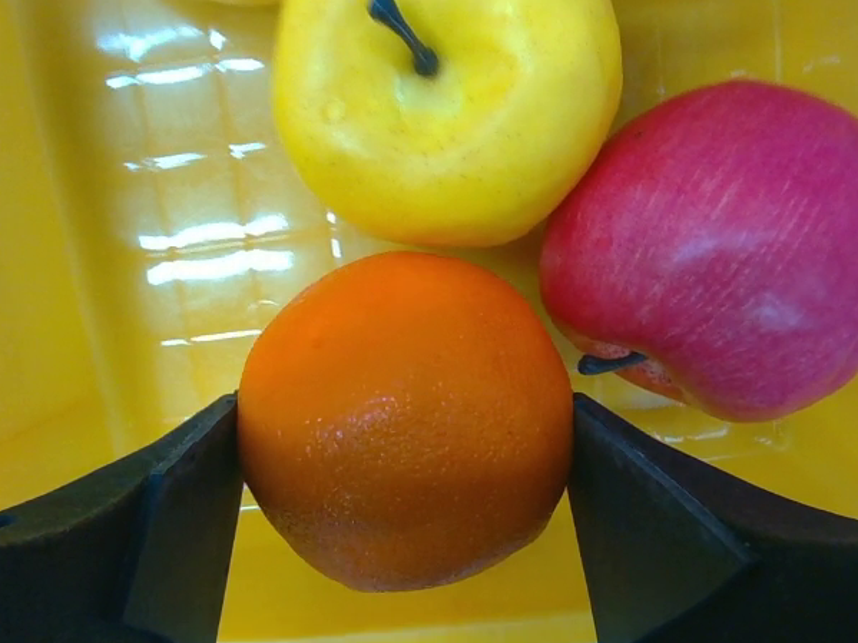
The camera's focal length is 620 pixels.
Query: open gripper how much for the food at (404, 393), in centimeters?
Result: Close to 6.7 cm.
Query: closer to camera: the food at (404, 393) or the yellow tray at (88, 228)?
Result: The food is in front.
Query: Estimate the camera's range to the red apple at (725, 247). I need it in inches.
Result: 4.4 in.
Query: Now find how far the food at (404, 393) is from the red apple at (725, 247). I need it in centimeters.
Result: Straight line: 6.4 cm.
